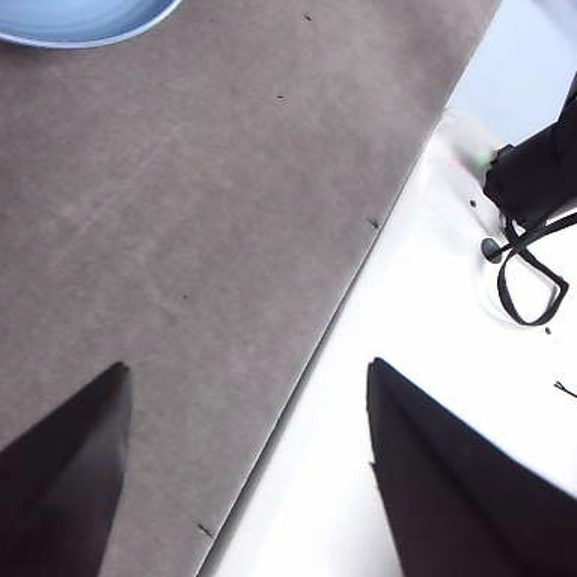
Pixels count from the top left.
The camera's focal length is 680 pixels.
L/R of the blue plate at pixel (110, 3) w.r.t. gripper: left
axial distance tip to the blue plate: 325 millimeters
Image-frame vertical shift to point the fingers at the blue plate: up
